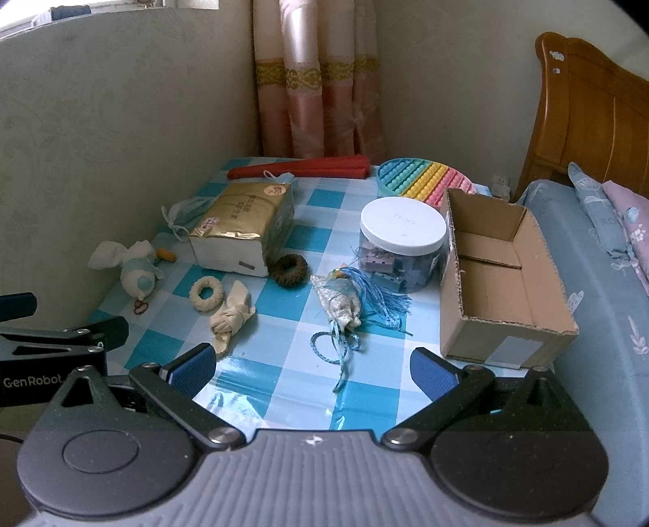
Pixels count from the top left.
Q: Give me the range from the camera to the checked table located at (x=280, y=377). In mm, please. Digits only.
A: 259
Q: is the spot at (x=362, y=138) behind the spot at (x=405, y=336) depth-wise
Reply YES or NO.
A: YES
Q: For the spot at (x=248, y=366) and the spot at (x=211, y=140), which is farther from the camera?
A: spot at (x=211, y=140)
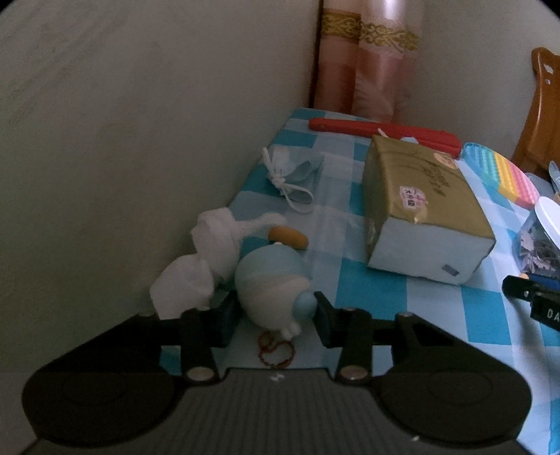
Q: Give me the range from the camera to the pale blue-and-white plush duck located at (x=269, y=283). In mm, please. Digits only.
A: 122
Q: is the spot at (x=448, y=120) behind the spot at (x=328, y=66) depth-wise
Reply YES or NO.
A: YES
Q: For the spot at (x=67, y=159) and the spot at (x=320, y=44), which is farther from the camera?
A: spot at (x=320, y=44)
